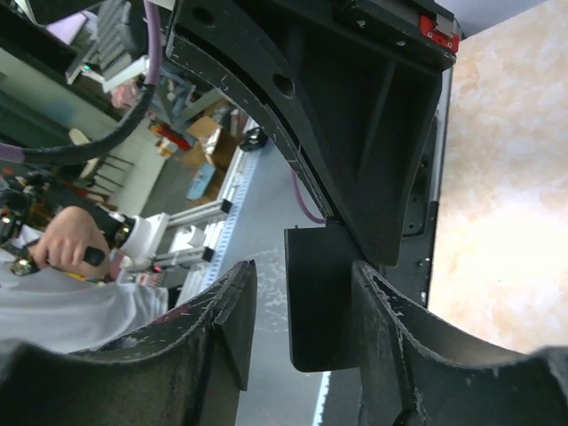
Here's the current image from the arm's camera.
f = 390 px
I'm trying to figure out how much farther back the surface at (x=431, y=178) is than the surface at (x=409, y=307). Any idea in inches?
16.2
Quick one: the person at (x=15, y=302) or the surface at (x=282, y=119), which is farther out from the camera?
person at (x=15, y=302)
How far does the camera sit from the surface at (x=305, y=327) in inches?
5.7
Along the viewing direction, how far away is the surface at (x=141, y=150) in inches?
188.1
